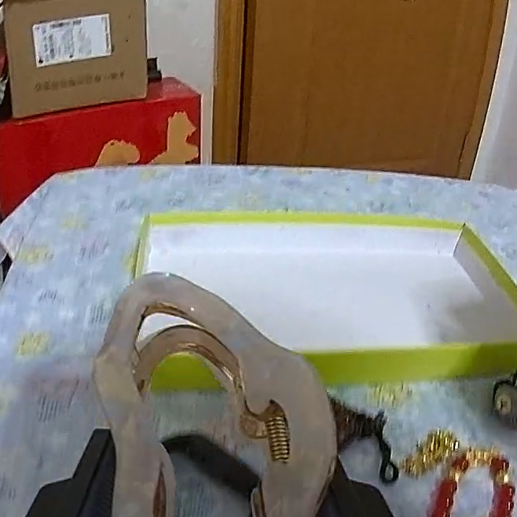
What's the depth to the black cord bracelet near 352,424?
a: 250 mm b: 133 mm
a
